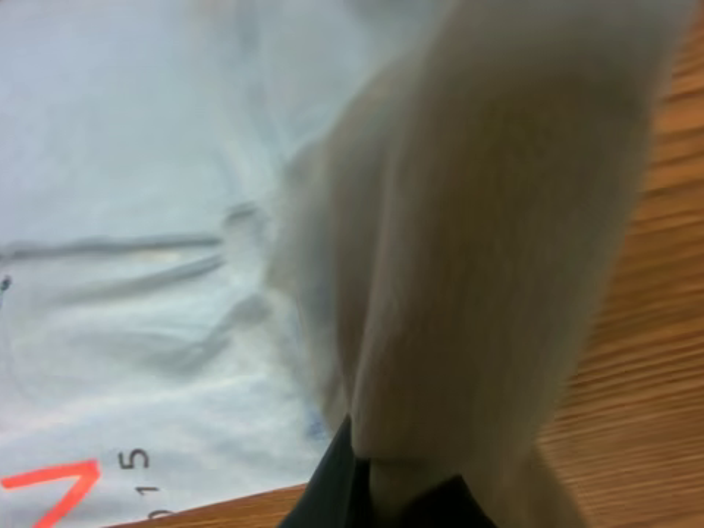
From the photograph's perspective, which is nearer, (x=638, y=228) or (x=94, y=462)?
(x=638, y=228)

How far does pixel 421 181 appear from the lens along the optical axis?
0.523ft

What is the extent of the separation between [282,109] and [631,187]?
12.0 centimetres

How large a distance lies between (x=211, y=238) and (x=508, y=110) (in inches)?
4.54

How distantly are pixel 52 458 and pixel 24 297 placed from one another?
83mm

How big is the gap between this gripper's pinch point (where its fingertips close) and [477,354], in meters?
0.085

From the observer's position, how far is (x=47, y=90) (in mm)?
176

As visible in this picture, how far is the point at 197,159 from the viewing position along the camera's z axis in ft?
0.576

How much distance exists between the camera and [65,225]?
19.4 centimetres

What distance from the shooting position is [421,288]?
0.549 ft

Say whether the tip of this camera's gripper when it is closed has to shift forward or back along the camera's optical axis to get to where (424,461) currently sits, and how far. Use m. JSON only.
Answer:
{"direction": "back", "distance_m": 0.025}

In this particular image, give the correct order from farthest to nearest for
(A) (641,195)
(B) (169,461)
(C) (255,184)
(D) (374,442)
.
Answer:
(B) (169,461) → (C) (255,184) → (A) (641,195) → (D) (374,442)

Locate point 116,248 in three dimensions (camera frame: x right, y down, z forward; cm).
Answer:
(-9.2, -0.6, 19.3)

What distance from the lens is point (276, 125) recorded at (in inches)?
6.54

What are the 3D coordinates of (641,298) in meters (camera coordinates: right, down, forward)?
(0.102, 0.012, 0.160)

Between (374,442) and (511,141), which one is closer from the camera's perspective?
(374,442)

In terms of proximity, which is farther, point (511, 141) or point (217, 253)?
point (217, 253)

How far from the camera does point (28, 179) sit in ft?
0.625

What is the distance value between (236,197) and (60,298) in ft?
0.299

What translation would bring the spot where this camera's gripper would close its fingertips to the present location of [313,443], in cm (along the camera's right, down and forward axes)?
(-2.3, 4.2, 11.0)

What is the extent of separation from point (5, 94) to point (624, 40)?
0.212 metres

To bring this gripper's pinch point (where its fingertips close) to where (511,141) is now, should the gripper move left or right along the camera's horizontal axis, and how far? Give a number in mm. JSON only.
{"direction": "right", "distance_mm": 45}

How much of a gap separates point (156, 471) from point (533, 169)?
0.210 meters

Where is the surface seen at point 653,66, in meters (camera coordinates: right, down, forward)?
(0.092, -0.061, 0.138)

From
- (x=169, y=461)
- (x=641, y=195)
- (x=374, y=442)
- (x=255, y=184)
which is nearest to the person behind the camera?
(x=374, y=442)

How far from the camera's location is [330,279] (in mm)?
180

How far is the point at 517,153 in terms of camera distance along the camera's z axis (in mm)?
152
